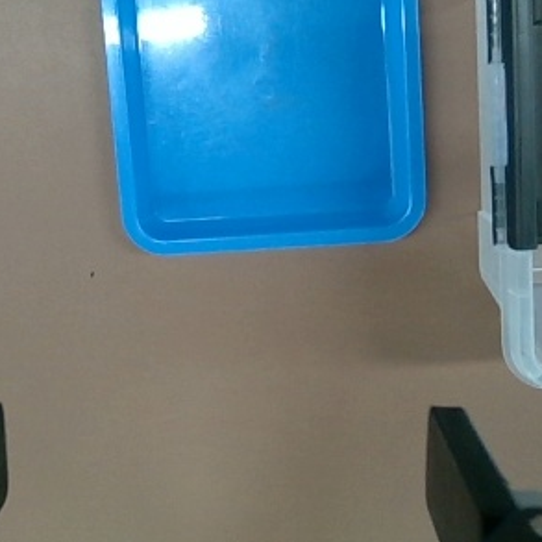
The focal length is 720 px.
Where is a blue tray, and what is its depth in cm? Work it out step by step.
Position in the image: (261, 17)
Edges: (108, 57), (416, 39)
Size in pixels = sqrt((416 - 108)**2 + (57 - 39)**2) = 309 px
True size ~ 26.3 cm
Distance from the camera = focal length * true size / size in pixels = 720 * 26.3 / 309 = 61.3 cm
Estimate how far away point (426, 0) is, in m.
0.624
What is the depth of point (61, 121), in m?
0.647
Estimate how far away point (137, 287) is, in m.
0.666
